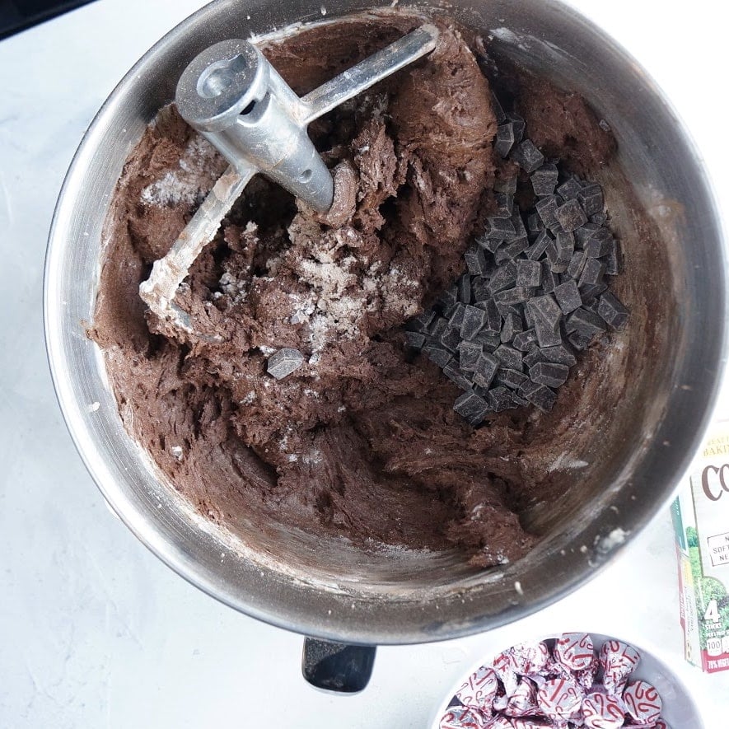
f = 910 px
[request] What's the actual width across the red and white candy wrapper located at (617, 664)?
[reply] 0.022 m or so.
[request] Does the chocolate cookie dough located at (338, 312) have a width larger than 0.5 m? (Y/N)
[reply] N
